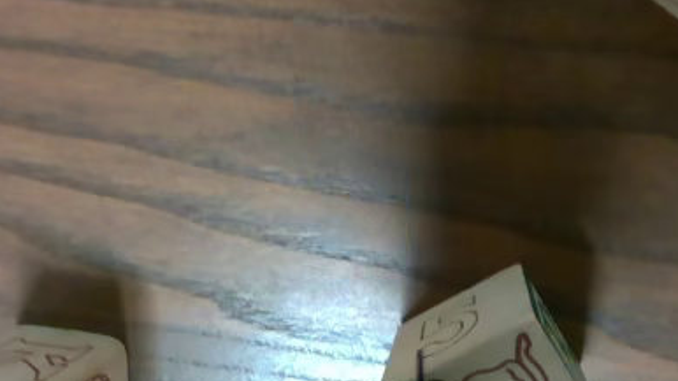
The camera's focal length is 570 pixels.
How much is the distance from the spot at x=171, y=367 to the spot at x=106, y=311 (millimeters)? 20 mm
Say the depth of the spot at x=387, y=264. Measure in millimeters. 122 mm
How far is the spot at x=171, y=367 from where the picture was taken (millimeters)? 139 mm
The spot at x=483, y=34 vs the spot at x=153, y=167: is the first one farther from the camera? no
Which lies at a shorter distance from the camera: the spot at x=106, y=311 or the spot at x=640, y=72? the spot at x=640, y=72
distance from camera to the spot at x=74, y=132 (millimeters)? 134 mm
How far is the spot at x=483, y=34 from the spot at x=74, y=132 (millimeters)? 92 mm
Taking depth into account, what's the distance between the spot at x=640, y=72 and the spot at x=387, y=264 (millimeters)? 63 mm
